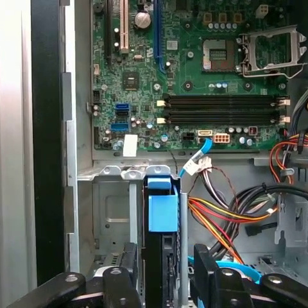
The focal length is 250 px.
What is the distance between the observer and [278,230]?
27.9 cm

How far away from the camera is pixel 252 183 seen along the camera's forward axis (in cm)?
33.3

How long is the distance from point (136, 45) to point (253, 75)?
5.83 inches

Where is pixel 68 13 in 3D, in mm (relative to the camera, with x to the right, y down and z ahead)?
(-57, -93, 166)

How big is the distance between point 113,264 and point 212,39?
29.5 cm

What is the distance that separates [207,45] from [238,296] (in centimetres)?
29.3

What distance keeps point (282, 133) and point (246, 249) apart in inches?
6.25

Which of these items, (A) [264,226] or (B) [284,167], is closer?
(B) [284,167]

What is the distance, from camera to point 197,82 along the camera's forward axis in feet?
1.038

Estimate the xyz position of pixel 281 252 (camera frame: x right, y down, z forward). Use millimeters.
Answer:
(168, 130, 333)

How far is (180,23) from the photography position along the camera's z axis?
1.034 ft

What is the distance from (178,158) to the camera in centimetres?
32.5

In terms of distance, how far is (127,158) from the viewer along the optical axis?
1.059 feet

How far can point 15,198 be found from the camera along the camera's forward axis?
33.5 centimetres

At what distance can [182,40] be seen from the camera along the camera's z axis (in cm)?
31.5

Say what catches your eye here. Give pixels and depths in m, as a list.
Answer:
- disk (162, 214): 0.180 m

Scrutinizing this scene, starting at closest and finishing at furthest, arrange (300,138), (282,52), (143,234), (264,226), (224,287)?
(224,287) → (143,234) → (300,138) → (282,52) → (264,226)

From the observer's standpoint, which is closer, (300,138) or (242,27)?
(300,138)
